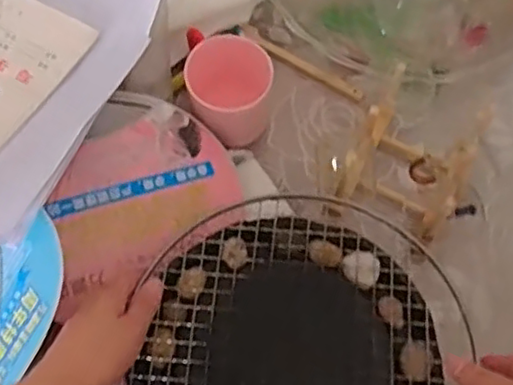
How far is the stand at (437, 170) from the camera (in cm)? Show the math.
Edge pixels: (405, 64), (336, 196)
True size ~ 14.2 cm
Size in pixels = sqrt((405 - 336)**2 + (196 - 64)**2) = 149 px
Focal length ~ 650 px
Depth = focal length * true size / size in pixels = 650 * 14.2 / 149 = 61.9 cm
